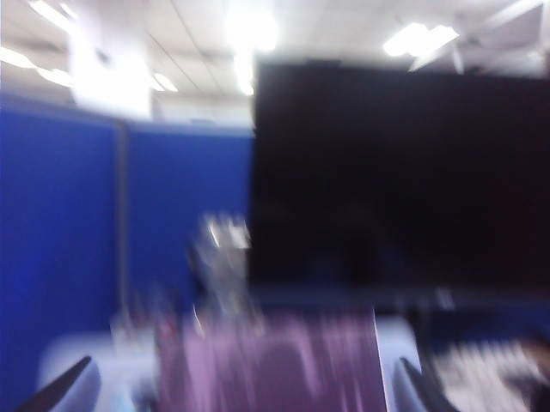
**What forward advance puts the fingertips level with the purple book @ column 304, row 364?**
106 millimeters.

**How far must the arm move sideways so the gripper is aligned with the purple book?**
22 millimeters right.

